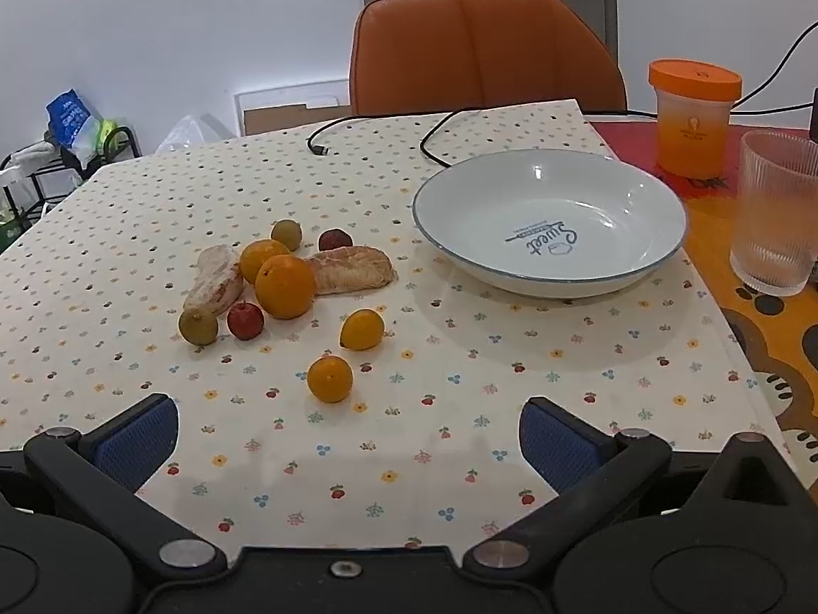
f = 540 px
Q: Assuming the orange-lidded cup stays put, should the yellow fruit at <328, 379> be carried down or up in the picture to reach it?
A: Up.
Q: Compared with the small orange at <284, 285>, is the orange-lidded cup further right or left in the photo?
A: Right.
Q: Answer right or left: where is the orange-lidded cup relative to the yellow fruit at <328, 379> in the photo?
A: Right.
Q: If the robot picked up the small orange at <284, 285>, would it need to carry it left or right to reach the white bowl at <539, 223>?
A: Right.
